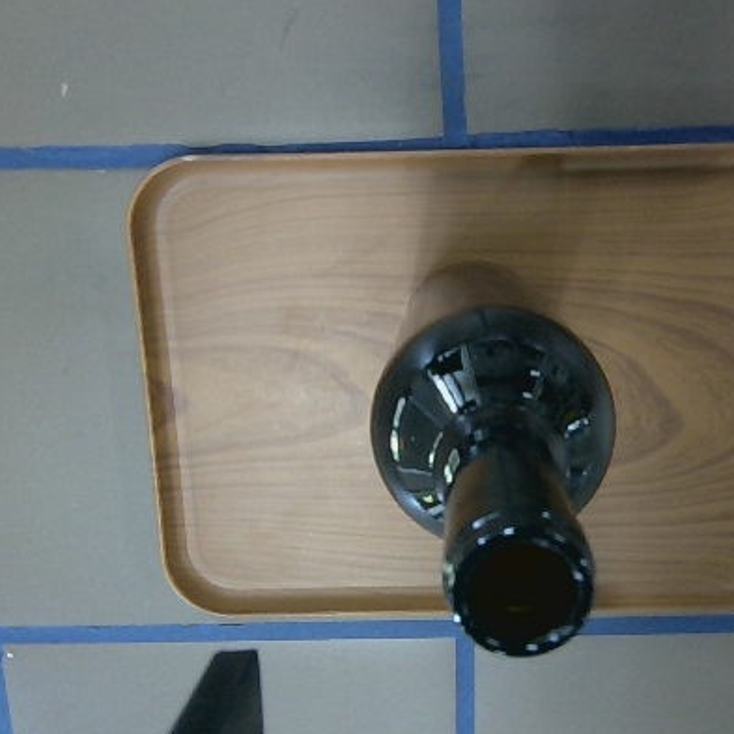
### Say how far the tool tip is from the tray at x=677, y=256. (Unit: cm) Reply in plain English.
The tray lies roughly 29.6 centimetres from the fingertips.

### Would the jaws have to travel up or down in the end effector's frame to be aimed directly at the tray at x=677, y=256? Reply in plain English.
Shift up.

